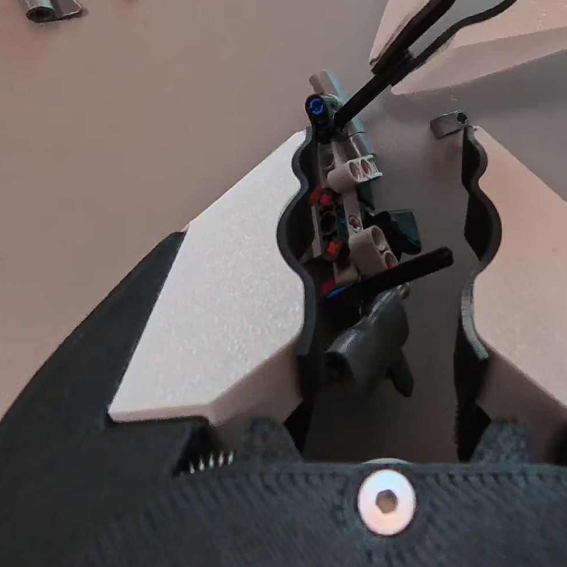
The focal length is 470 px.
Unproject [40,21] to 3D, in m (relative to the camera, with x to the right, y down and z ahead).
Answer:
(-0.072, -0.080, 0.146)

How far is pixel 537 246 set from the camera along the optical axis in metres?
0.080

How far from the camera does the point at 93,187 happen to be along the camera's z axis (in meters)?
0.147

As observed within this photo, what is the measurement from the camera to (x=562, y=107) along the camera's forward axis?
192 millimetres

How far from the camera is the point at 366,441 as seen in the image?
158 millimetres

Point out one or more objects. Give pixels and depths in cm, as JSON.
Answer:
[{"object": "thin black pin", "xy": [355, 100], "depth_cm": 12.7}]

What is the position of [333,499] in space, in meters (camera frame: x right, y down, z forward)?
(0.006, 0.022, 0.056)

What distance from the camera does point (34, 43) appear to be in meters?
0.147

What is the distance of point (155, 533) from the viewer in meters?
0.058

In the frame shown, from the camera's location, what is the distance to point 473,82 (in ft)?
0.594

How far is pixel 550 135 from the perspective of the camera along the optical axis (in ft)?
0.616
